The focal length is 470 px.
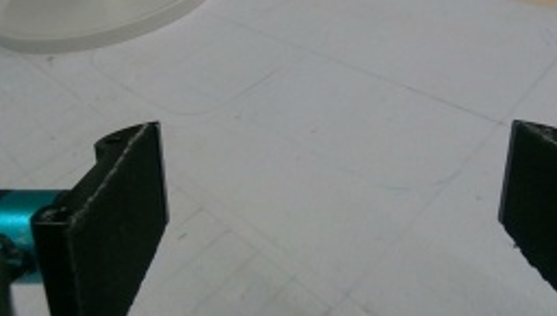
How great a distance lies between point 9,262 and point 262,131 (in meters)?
0.190

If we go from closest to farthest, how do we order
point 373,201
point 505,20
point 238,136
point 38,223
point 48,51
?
point 38,223 < point 373,201 < point 238,136 < point 505,20 < point 48,51

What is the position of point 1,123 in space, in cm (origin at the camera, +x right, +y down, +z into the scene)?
(-17.4, -2.2, 29.6)

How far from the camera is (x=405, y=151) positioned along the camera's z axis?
0.757 ft

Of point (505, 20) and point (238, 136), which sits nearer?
point (238, 136)

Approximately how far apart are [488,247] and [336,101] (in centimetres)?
11.7

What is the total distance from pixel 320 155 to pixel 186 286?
0.090 m

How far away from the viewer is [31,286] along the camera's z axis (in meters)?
0.198

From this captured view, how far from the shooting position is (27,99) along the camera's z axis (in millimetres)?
315

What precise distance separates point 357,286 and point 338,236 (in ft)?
0.081

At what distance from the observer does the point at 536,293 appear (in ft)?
0.556

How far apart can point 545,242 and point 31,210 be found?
92 millimetres

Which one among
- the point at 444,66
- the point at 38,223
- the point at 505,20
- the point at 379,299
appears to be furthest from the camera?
the point at 505,20

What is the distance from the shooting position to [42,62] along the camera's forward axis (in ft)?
1.156

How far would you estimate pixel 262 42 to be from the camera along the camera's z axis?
330 millimetres

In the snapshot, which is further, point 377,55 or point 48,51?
point 48,51

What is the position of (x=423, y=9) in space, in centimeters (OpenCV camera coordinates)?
(10.5, -10.8, 33.7)

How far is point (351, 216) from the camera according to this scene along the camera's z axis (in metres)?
0.206

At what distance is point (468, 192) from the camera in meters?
0.207

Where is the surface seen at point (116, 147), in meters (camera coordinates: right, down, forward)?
(-0.031, -0.002, 0.090)

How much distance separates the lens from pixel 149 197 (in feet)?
0.317

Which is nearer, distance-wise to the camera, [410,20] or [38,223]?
[38,223]

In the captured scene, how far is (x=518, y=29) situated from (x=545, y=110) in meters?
0.086
